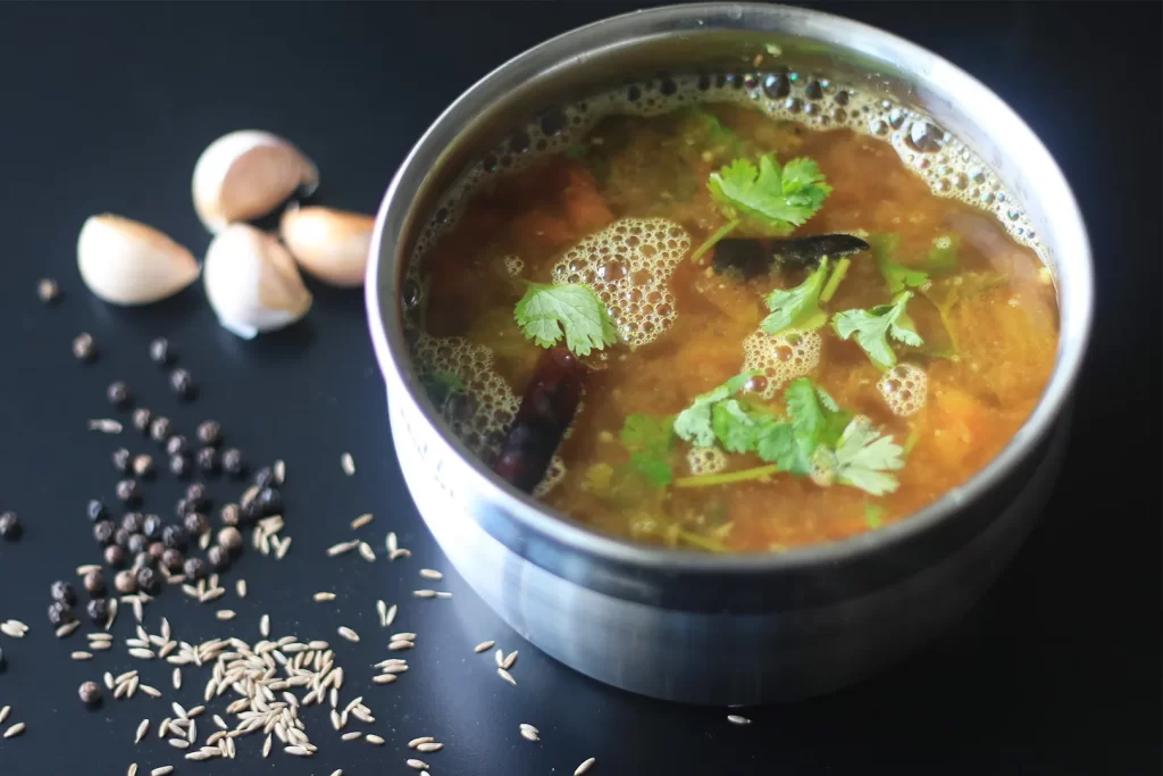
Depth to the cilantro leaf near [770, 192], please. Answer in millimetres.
Approximately 366 mm.
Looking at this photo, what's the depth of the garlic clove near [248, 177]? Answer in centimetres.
41.8 cm.
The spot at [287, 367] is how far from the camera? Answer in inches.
Depth: 16.1 in.
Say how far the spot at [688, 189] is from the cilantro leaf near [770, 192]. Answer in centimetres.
That's roughly 1.7 cm.
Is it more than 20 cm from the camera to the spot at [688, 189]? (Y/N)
Y
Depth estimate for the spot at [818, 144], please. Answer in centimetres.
It's roughly 37.7 cm from the lens.
